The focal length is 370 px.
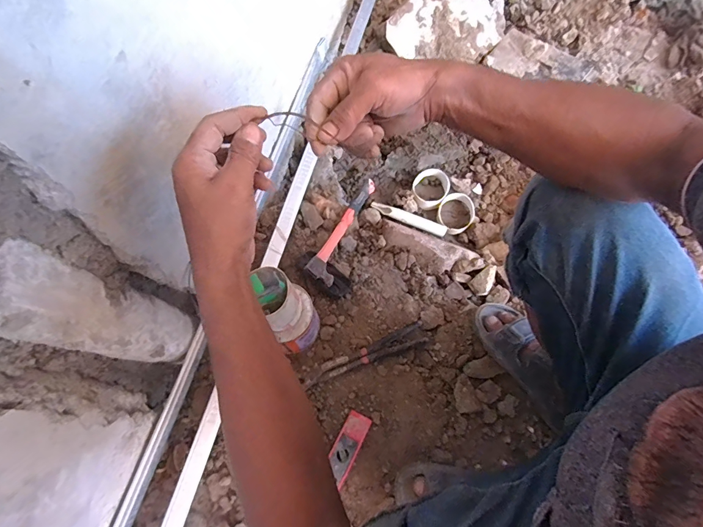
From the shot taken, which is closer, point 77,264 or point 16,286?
point 16,286

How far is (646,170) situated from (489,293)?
0.456 metres

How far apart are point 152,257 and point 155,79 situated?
7.49 inches

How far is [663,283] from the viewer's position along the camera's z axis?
36.2 cm

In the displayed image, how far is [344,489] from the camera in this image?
593 mm

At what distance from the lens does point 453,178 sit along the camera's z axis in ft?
2.978

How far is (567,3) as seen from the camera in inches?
35.34

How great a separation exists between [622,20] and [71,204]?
1.151 m

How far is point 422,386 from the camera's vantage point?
2.136 feet

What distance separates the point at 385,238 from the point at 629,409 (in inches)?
21.31

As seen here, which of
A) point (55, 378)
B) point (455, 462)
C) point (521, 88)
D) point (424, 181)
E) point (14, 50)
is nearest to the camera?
point (14, 50)

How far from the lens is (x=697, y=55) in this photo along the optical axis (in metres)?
0.846

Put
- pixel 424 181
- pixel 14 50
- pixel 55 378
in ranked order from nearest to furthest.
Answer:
pixel 14 50, pixel 55 378, pixel 424 181

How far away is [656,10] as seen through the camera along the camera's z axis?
2.888 ft

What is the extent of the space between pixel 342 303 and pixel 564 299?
0.383 m

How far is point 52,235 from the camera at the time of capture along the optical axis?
333 mm

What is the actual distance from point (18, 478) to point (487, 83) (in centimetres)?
54.2

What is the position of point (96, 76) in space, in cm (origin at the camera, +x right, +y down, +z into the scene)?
(-20.7, -15.2, 31.2)

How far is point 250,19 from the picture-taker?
20.22 inches

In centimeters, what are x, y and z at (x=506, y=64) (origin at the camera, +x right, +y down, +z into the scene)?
(37.8, -48.2, 90.5)

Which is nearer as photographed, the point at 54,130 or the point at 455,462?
the point at 54,130

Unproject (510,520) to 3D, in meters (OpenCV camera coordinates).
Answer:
(0.131, 0.211, 0.301)

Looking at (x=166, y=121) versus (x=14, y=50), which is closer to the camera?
(x=14, y=50)
